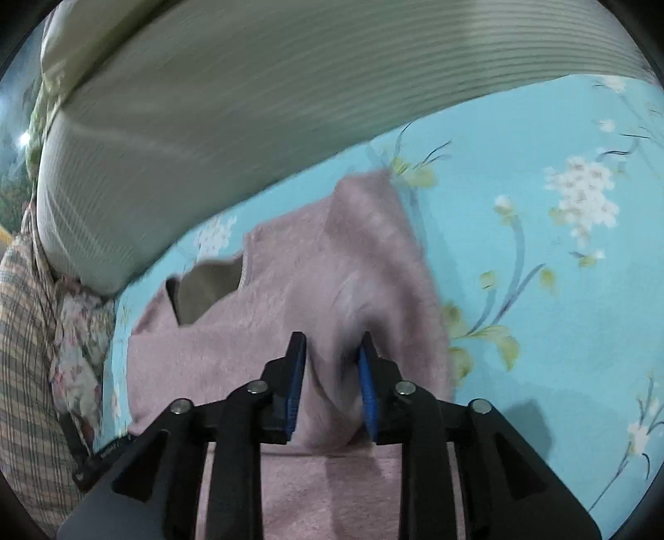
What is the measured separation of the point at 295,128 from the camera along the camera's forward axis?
0.218 m

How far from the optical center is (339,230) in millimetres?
172

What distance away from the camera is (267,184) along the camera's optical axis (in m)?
0.268

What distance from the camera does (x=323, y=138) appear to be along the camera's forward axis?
22.5 centimetres

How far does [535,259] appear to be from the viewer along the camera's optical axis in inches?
4.45

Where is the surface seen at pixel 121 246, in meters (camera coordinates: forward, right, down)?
(0.347, -0.374, -0.051)

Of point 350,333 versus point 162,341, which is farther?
point 162,341

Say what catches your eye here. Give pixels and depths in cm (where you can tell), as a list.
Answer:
- plaid cloth (25,353)
- striped grey-green cushion (249,104): 19.7 cm

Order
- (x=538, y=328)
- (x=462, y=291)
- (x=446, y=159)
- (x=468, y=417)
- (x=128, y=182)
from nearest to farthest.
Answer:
(x=468, y=417) → (x=538, y=328) → (x=462, y=291) → (x=446, y=159) → (x=128, y=182)

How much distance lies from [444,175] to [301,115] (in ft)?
0.465

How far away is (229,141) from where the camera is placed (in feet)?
0.746

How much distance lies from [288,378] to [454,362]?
0.092m

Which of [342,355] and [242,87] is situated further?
[242,87]

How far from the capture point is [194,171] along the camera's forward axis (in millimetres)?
252

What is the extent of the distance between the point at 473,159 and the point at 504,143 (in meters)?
0.033

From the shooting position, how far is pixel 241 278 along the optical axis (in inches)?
9.51

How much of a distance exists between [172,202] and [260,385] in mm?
309

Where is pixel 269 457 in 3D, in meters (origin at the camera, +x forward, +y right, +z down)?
(0.165, -0.048, 0.149)
